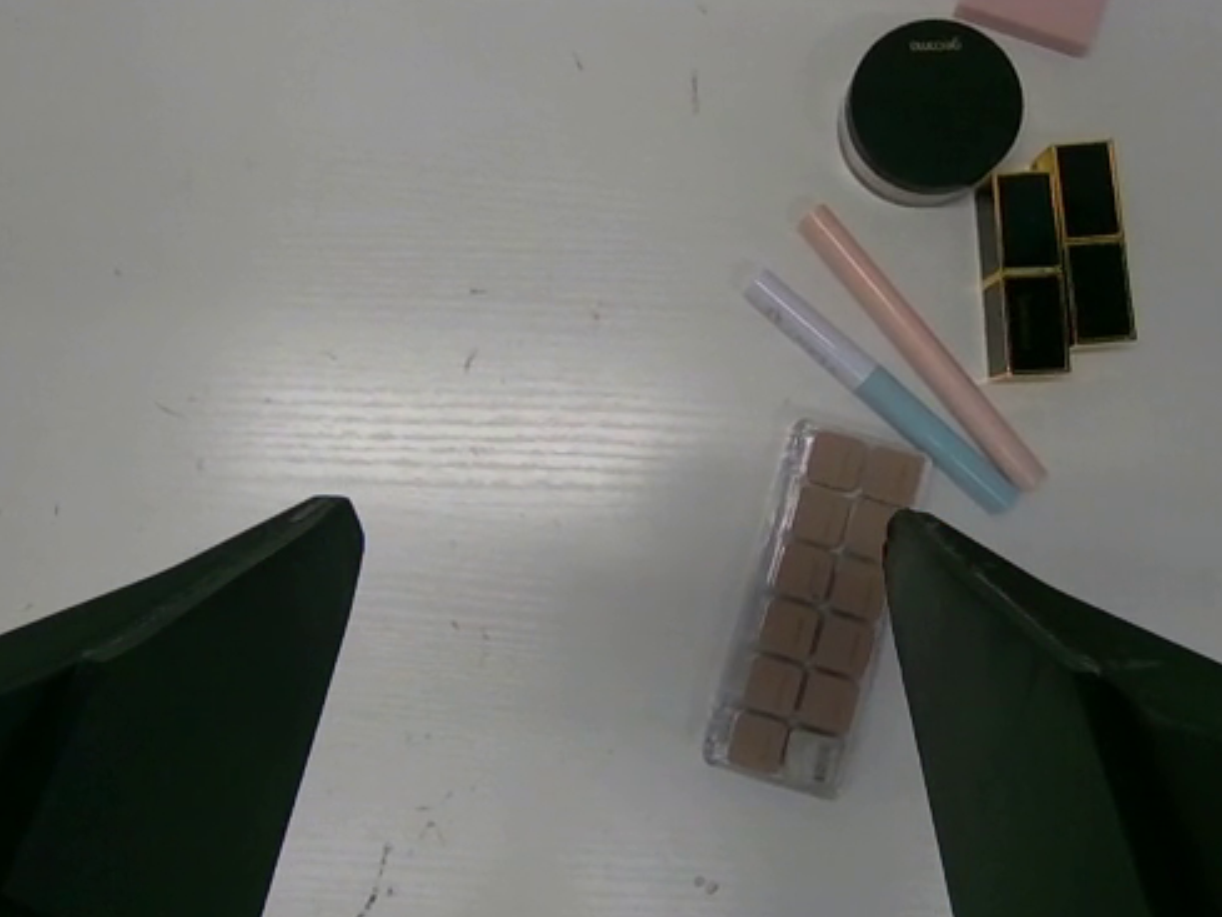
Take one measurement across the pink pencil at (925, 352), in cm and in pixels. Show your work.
Actual span ≈ 13.0 cm
Edges: (810, 215), (1036, 485)
Span in the image = √((1036 − 810)² + (485 − 215)²) = 352 px
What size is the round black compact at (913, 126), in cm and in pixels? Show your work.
Actual span ≈ 6.7 cm
Edges: (860, 180), (996, 44)
Span in the image = √((996 − 860)² + (180 − 44)²) = 192 px
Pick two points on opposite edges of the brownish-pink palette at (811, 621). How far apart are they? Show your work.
Actual span ≈ 12.5 cm
Edges: (768, 778), (863, 438)
Span in the image = √((863 − 768)² + (778 − 438)²) = 353 px
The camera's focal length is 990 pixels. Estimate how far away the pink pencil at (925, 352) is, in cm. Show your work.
Distance = focal length × actual span ÷ span in the image = 990 × 13.0 ÷ 352 = 36.6 cm
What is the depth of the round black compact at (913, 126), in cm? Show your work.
Distance = focal length × actual span ÷ span in the image = 990 × 6.7 ÷ 192 = 34.5 cm
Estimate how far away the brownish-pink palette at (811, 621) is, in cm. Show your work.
Distance = focal length × actual span ÷ span in the image = 990 × 12.5 ÷ 353 = 35.1 cm
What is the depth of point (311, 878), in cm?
35.7
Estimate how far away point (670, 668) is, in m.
0.361
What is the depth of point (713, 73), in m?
0.376
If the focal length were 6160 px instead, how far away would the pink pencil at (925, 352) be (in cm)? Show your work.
Distance = focal length × actual span ÷ span in the image = 6160 × 13.0 ÷ 352 = 227.5 cm
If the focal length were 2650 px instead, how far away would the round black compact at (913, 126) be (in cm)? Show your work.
Distance = focal length × actual span ÷ span in the image = 2650 × 6.7 ÷ 192 = 92.5 cm
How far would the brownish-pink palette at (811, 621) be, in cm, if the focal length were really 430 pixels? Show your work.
Distance = focal length × actual span ÷ span in the image = 430 × 12.5 ÷ 353 = 15.2 cm
